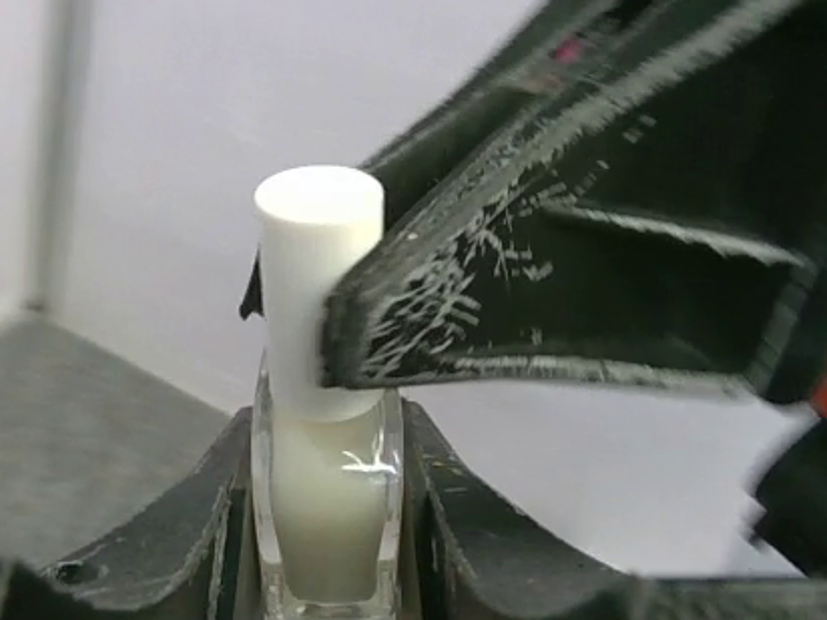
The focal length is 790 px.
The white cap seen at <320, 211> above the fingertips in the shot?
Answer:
Yes.
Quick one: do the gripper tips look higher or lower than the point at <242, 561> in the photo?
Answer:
Higher.
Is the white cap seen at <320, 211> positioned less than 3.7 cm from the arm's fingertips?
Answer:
No.
